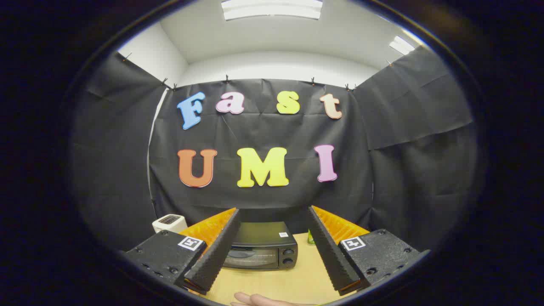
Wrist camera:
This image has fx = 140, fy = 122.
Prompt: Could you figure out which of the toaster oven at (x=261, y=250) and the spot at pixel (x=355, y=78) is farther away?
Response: The spot at pixel (x=355, y=78).

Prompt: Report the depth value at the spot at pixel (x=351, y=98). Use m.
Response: About 1.110 m.

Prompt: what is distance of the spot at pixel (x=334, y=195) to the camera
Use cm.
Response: About 92.6 cm.

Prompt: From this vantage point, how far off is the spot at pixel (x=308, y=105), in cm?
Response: About 107.5 cm.

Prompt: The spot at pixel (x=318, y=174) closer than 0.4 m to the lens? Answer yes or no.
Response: No.

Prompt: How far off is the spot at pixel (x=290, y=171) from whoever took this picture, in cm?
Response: About 94.1 cm.

